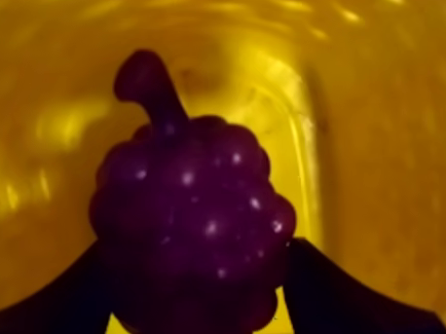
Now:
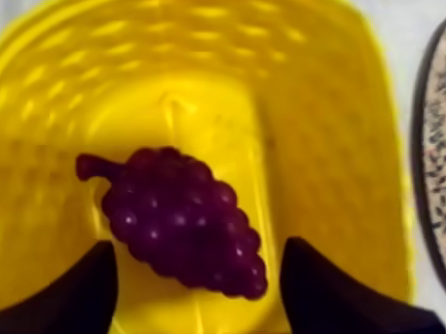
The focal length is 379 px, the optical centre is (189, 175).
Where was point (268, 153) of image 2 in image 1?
[319, 138]
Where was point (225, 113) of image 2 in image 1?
[261, 85]
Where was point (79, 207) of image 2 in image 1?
[70, 225]
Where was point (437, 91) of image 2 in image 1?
out of view
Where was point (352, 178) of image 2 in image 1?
out of view
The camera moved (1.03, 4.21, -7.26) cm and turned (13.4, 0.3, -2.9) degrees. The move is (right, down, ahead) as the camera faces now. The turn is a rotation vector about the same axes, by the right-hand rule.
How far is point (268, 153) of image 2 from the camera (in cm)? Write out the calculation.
In image 1: (319, 138)
Lens distortion: too large to triangulate
Depth ≈ 25.3 cm
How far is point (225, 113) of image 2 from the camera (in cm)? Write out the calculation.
In image 1: (261, 85)
Lens distortion: small
With the camera's turn undone = (261, 85) rotated by (-13.4, -0.3, 2.9) degrees = (259, 179)
Shift in y = 179 − 113 = 66 px
Pixels from centre = 179 − 175 = 4 px
Depth = (focal length × move down − pixels from centre × move ahead) ÷ shift = (379 × 4.21 − 4 × (-7.26)) ÷ 66 = (1595.59 − (-29.04)) ÷ 66 = 1624.63 ÷ 66 = 24.6 cm
